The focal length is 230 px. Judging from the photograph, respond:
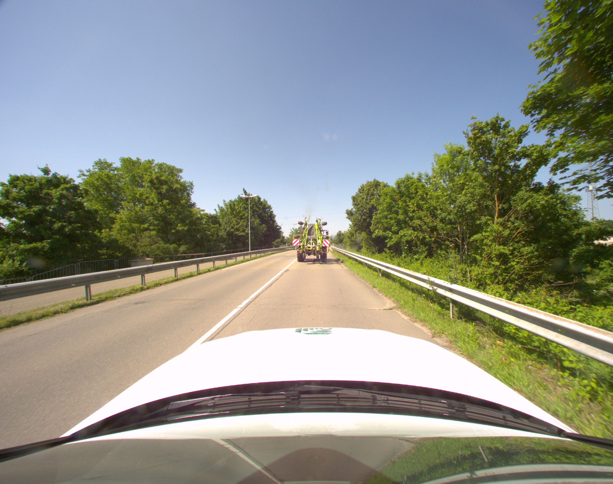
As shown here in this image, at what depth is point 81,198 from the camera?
1505cm

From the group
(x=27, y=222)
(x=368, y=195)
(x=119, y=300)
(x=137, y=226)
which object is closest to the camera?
(x=119, y=300)

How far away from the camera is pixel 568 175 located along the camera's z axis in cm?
430

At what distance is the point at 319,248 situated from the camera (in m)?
15.7

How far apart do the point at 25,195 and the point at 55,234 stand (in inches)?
99.0

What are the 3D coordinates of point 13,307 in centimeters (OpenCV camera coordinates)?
(-905, 199, 698)

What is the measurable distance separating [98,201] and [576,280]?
71128mm

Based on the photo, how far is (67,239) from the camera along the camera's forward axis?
1402cm

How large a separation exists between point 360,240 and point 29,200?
33731 mm

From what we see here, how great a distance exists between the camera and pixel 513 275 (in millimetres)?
9628

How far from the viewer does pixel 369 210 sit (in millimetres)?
24965

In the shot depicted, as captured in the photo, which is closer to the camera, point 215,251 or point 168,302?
point 168,302

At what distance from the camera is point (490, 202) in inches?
389

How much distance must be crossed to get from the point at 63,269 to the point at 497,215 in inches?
911

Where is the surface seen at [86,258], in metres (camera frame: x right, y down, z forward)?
(-14.54, 1.15, 14.86)

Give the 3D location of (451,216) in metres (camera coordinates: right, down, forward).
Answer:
(6.67, -1.11, 10.85)

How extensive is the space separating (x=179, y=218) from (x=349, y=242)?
23774mm

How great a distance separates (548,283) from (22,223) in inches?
1146

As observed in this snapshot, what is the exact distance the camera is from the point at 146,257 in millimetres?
18833

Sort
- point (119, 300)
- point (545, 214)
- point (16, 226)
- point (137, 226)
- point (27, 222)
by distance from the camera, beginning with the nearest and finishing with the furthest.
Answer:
point (119, 300) < point (545, 214) < point (27, 222) < point (16, 226) < point (137, 226)

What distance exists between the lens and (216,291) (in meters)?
7.32

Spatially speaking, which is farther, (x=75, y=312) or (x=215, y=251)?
(x=215, y=251)

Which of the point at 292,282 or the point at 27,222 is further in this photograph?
the point at 27,222
